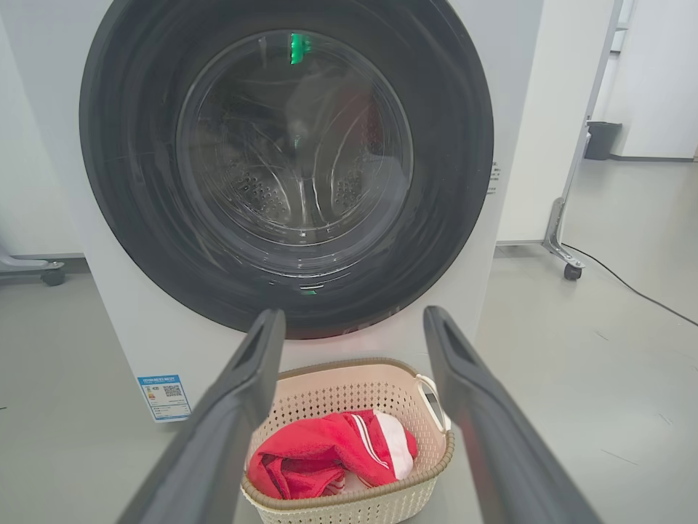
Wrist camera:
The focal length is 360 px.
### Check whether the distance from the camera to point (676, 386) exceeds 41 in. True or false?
false

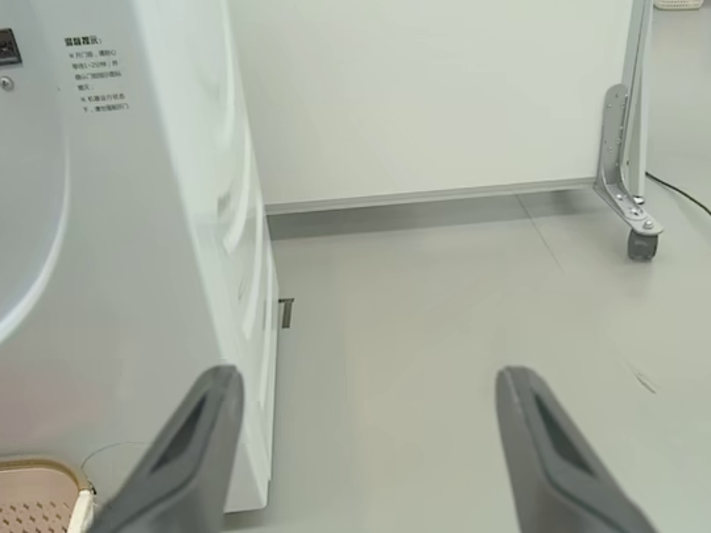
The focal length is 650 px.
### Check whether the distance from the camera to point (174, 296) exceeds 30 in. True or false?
false

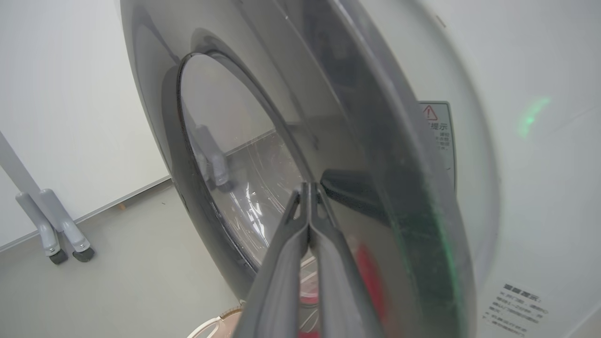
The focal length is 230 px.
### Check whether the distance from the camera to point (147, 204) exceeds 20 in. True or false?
true

